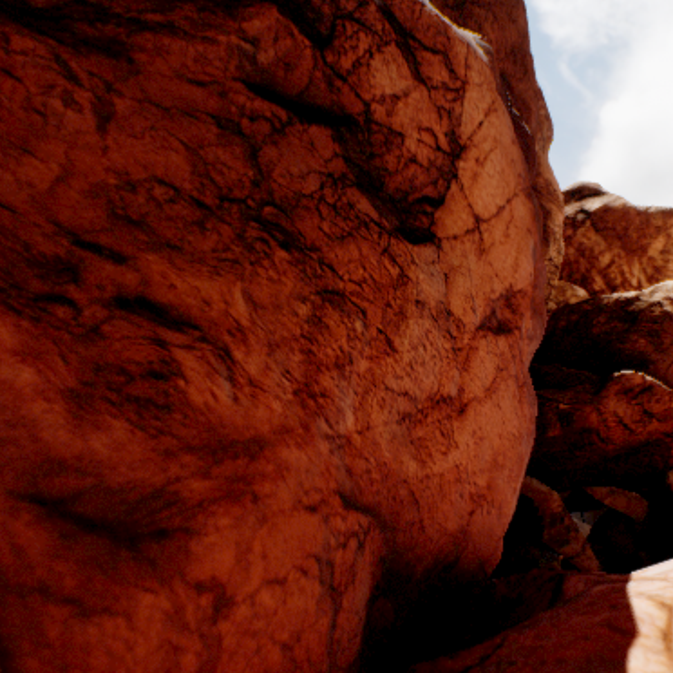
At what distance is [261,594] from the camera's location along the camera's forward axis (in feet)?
20.5

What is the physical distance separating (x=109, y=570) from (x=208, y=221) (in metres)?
4.76

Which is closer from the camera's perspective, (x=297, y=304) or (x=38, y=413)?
(x=38, y=413)

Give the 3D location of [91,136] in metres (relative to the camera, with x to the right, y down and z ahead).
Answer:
(-3.15, -2.56, 8.19)

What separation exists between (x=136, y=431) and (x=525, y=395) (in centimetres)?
1160

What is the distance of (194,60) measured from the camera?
10.7 meters

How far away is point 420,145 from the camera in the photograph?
42.2 ft

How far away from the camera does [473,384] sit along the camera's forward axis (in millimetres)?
12036

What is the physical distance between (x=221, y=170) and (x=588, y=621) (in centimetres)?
856

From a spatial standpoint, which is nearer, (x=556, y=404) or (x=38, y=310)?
(x=38, y=310)

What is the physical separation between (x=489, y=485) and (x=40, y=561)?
10.3 meters

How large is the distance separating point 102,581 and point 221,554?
115 centimetres

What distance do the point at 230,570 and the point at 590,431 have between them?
2497 centimetres

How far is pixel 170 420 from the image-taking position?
6.21 meters

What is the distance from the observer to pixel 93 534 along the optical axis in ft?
17.9

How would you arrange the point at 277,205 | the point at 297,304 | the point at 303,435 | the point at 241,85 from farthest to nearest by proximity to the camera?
the point at 241,85, the point at 277,205, the point at 297,304, the point at 303,435

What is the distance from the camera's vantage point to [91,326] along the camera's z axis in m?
6.30

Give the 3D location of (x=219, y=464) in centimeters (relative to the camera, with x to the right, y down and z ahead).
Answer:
(-121, 138, 621)

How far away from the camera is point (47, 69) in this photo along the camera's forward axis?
8517 mm

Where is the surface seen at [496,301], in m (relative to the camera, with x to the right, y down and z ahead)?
(3.93, -0.82, 13.86)

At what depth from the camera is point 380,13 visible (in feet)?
42.7

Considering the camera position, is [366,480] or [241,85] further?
[241,85]

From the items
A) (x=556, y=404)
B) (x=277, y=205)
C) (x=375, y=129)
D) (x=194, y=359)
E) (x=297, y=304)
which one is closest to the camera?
(x=194, y=359)
